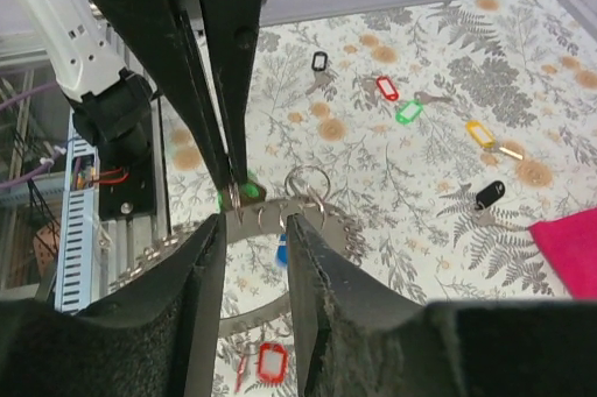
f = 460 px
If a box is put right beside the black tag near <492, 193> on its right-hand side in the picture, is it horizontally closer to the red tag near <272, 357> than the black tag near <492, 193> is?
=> no
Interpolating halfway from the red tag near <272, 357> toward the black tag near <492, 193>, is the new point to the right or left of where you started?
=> right
